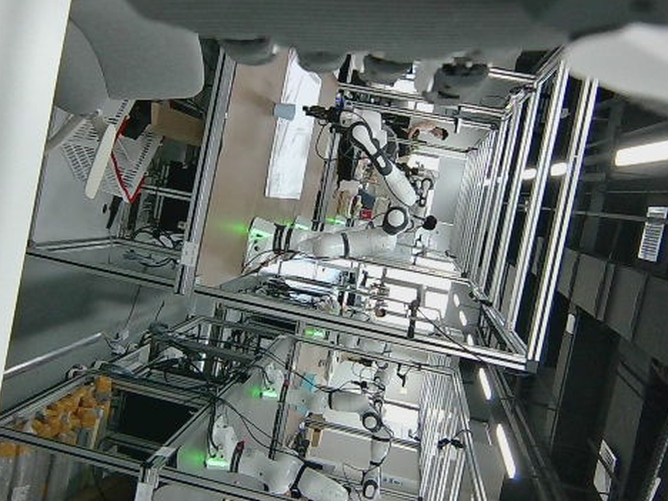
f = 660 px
Q1. How far into the scene is the spot at (0, 167), counting from the camera?
A1. approximately 38.9 inches

Q2. Of the spot at (9, 120) and the spot at (251, 10), which sits deeper in the scene?
A2. the spot at (9, 120)

Q3. Checking: how far is the spot at (274, 16) from my camera right now?
A3. approximately 4.5 inches

Q4. what is distance of the spot at (9, 281) to the camera
A4. approximately 40.8 inches

Q5. Using depth, how far is the spot at (246, 53) from the spot at (9, 120)?
A5. approximately 38.0 inches

